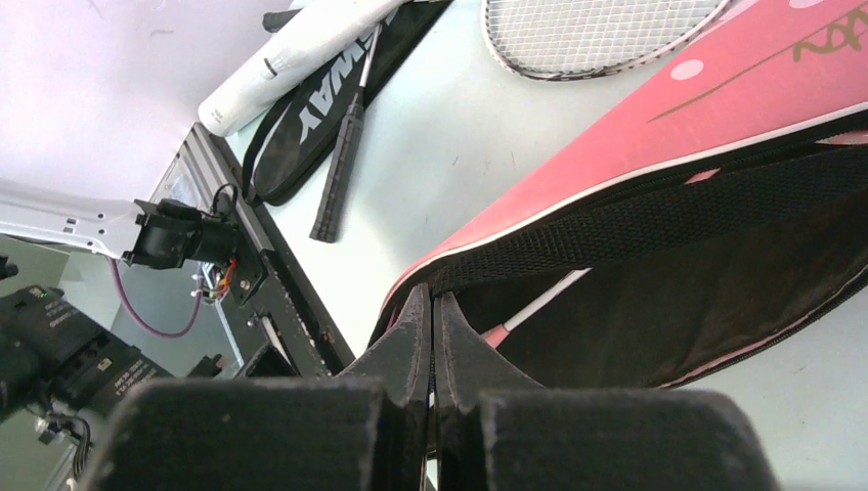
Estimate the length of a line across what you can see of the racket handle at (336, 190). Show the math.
Real size ≈ 18.6 cm
Edges: (322, 240), (362, 98)
Size in the image = √((362 − 322)² + (240 − 98)²) = 148 px
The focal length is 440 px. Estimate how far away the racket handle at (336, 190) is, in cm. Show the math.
Depth = focal length × real size / size in the image = 440 × 18.6 / 148 = 55.3 cm
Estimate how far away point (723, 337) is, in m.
0.32
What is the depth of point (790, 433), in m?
0.28
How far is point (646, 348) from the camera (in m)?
0.35
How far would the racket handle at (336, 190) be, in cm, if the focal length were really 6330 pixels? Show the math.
Depth = focal length × real size / size in the image = 6330 × 18.6 / 148 = 795.5 cm
